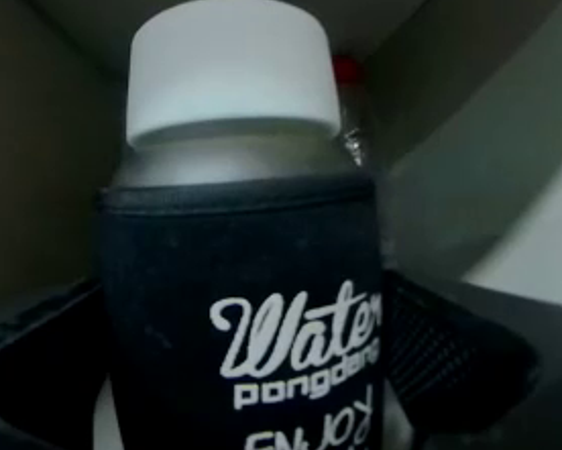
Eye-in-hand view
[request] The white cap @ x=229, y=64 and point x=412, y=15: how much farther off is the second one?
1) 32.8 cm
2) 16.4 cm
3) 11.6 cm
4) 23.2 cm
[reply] 3) 11.6 cm
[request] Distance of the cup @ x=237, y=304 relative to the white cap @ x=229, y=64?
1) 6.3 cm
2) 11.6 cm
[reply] 1) 6.3 cm
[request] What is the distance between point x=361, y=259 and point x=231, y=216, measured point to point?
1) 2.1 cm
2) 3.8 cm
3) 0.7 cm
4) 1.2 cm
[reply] 2) 3.8 cm
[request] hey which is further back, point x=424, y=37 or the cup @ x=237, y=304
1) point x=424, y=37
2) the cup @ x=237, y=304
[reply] 1) point x=424, y=37
